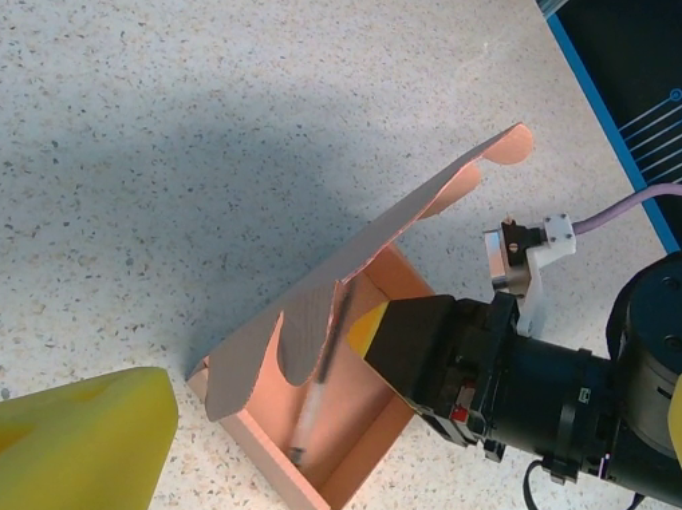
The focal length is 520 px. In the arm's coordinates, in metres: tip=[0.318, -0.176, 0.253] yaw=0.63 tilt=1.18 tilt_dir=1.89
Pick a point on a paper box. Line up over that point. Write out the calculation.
Paper box: at (251, 380)
Where the gripper would land: (132, 498)
Offset right in the picture ~ 0.009 m
Offset up in the picture ~ 0.032 m
Picture right, in the arm's axes = (cos(yaw), sin(yaw)) = (cos(0.63), sin(0.63)) = (0.808, 0.589)
Picture up, in the arm's axes = (-sin(yaw), cos(yaw)) = (-0.589, 0.808)
Move = offset right * picture right + offset up * picture up = 0.009 * (0.808, 0.589) + 0.032 * (-0.589, 0.808) = (-0.012, 0.031) m
New position = tip + move = (0.318, -0.176) + (-0.012, 0.031) = (0.306, -0.145) m
Length of the move = sqrt((-0.012)**2 + 0.031**2) = 0.033 m
Lined up already (within 0.02 m)? 0.033 >= 0.02, so no
